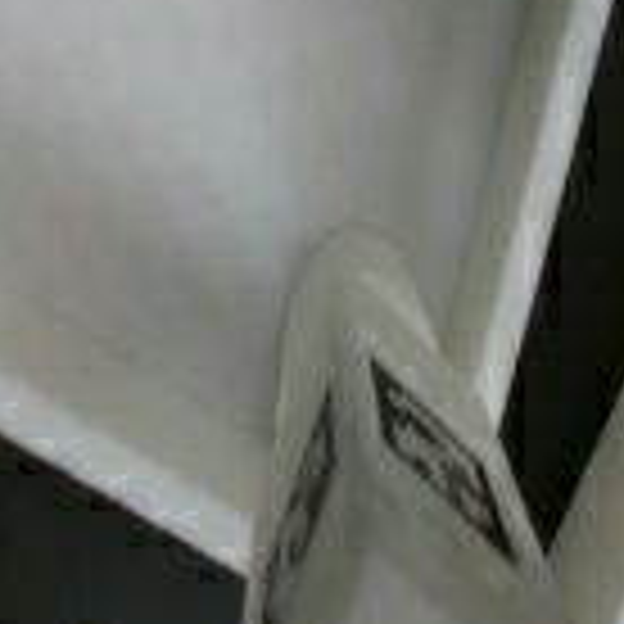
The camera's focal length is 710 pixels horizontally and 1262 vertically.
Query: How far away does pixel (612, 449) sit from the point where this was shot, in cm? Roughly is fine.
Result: ~16 cm
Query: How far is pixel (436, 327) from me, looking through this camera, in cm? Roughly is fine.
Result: ~16 cm
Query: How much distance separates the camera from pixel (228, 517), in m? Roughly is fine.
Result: ~0.14 m
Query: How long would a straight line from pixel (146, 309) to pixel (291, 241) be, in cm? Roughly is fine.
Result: ~3 cm
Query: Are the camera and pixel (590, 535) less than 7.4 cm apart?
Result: no
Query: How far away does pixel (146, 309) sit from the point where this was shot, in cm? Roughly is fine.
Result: ~16 cm
